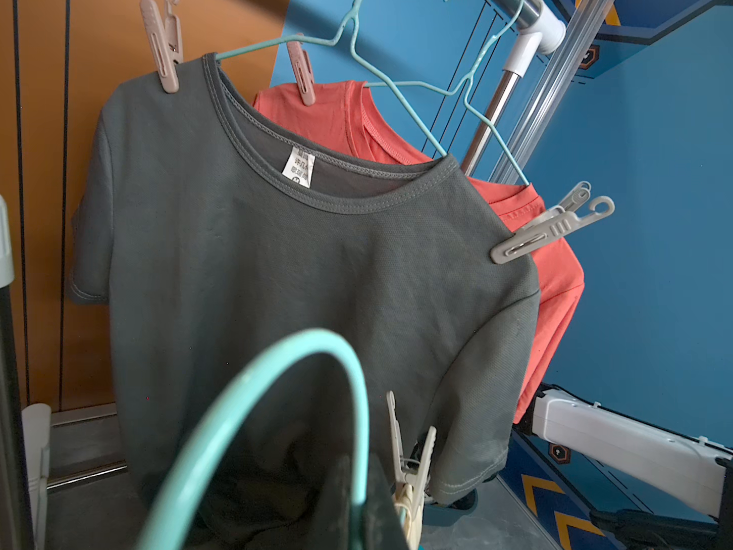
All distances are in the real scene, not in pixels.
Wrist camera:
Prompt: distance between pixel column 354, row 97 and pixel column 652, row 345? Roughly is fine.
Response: 0.66 m.

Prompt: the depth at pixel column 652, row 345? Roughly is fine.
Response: 0.62 m.

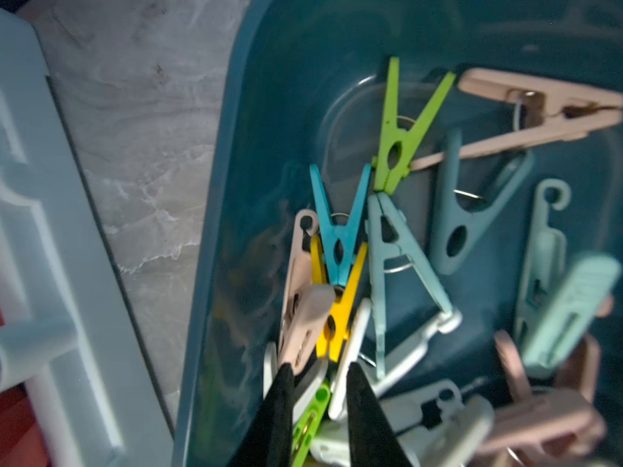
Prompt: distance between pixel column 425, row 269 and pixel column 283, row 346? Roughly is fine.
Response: 0.07 m.

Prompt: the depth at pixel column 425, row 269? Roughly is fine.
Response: 0.12 m.

